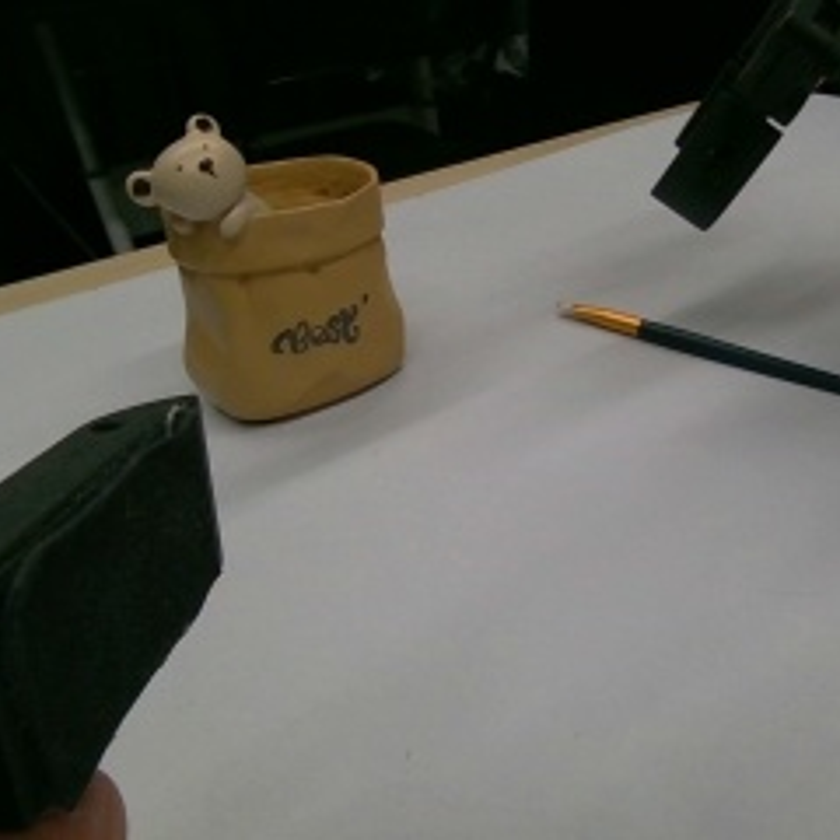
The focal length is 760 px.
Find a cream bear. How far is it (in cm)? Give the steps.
Location: (194, 183)
Edges: (170, 218), (236, 156)
Size in the image = sqrt((236 - 170)^2 + (218 - 156)^2) = 91 px
Actual size ≈ 2.8 cm
Depth = focal length * actual size / size in the image = 760 * 2.8 / 91 = 23.4 cm
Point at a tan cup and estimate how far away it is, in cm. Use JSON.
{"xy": [288, 288], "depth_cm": 26.0}
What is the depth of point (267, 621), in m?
0.21
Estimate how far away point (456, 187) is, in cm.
50.0
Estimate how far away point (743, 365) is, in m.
0.30
